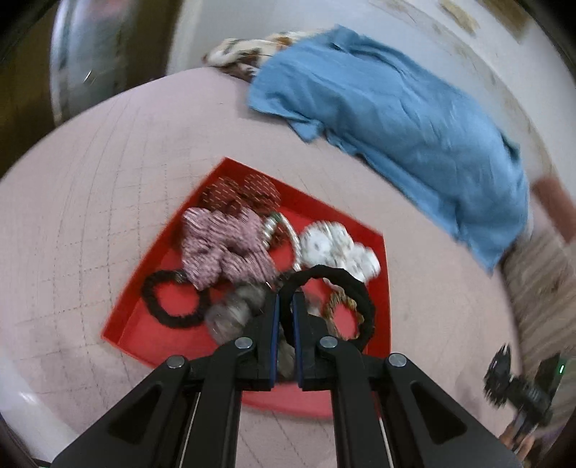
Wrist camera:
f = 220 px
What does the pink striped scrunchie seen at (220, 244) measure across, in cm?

7.1 cm.

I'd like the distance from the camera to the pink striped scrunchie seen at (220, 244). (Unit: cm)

18.3 cm.

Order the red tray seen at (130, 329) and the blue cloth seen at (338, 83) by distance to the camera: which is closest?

The red tray.

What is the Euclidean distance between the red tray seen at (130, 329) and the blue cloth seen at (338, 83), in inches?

24.3 in.

